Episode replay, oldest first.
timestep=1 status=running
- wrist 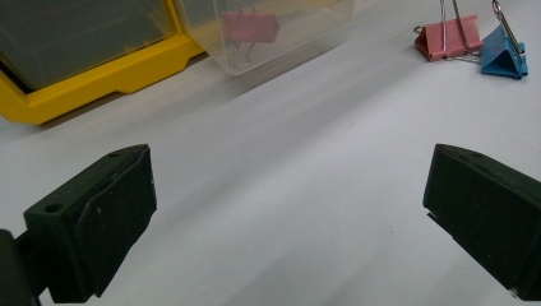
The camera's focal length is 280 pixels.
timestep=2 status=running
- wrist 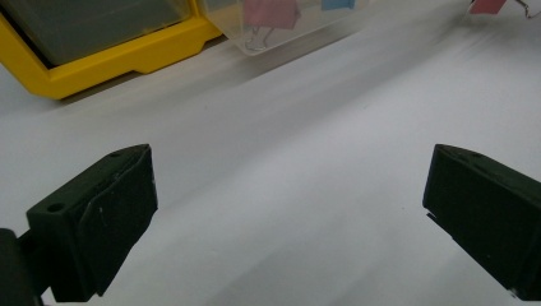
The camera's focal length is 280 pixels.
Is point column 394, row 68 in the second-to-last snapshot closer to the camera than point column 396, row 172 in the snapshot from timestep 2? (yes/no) no
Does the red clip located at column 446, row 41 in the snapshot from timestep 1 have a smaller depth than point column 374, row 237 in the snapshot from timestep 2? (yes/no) no
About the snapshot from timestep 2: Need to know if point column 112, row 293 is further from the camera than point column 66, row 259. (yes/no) yes
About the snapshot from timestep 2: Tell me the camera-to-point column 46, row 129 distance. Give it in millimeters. 195 mm
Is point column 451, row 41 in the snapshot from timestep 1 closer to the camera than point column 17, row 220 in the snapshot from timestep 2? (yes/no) no
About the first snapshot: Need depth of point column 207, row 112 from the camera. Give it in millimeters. 204 mm
